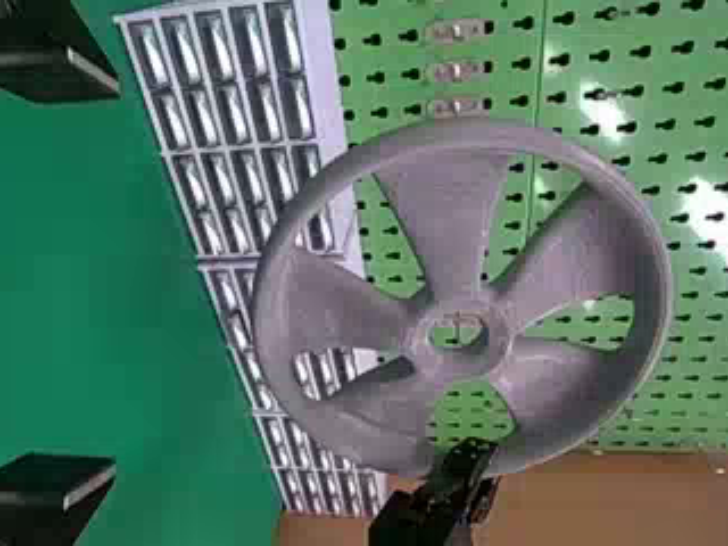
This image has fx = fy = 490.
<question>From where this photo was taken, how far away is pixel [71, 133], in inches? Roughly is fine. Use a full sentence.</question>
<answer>Pixel [71, 133] has a depth from the camera of 20 inches.</answer>
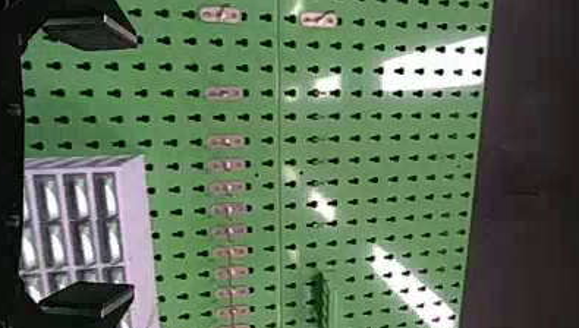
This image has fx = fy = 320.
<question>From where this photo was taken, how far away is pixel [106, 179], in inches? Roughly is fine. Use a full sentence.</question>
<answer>Pixel [106, 179] has a depth from the camera of 19 inches.</answer>
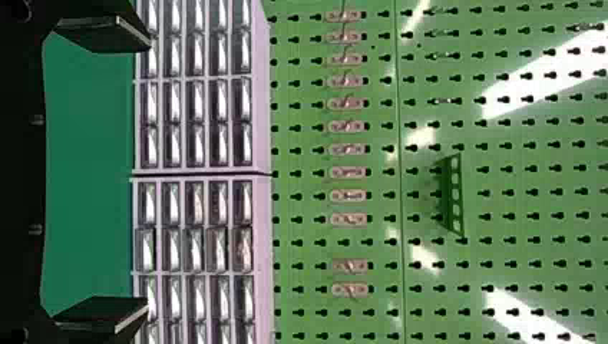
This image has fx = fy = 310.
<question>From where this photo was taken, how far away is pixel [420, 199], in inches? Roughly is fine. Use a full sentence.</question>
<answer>Pixel [420, 199] has a depth from the camera of 26 inches.</answer>
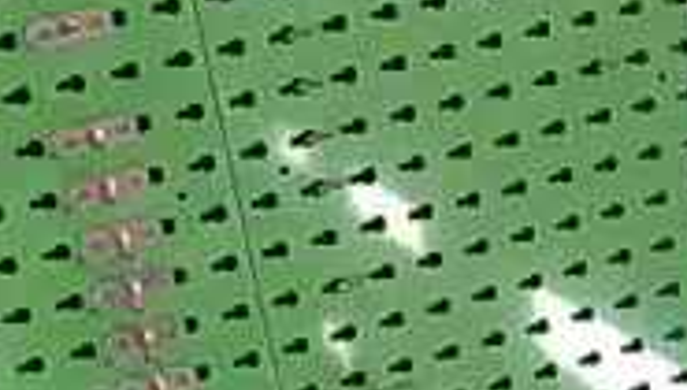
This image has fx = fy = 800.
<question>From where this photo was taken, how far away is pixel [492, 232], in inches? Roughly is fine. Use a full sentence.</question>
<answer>Pixel [492, 232] has a depth from the camera of 33 inches.</answer>
